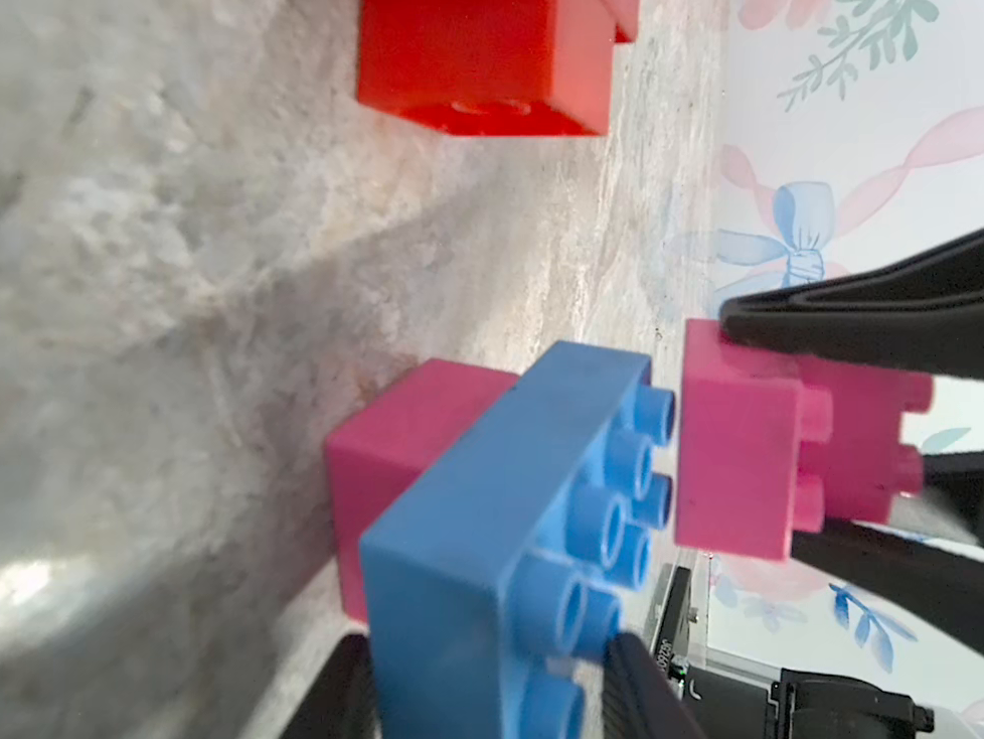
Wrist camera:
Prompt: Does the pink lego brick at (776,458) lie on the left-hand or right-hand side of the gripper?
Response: right

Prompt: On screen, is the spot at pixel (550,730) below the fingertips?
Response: Yes.

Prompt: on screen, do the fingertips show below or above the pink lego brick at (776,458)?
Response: Below.

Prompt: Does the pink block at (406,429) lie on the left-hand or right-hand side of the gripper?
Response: left

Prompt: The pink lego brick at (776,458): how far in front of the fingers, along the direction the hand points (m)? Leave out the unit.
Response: 0.024

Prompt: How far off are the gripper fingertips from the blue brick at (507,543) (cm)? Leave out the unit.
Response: 3.0

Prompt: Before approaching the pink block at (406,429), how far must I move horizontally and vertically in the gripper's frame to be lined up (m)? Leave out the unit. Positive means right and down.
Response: [-0.013, -0.023]

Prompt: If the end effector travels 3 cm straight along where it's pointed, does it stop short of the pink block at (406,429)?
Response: No.

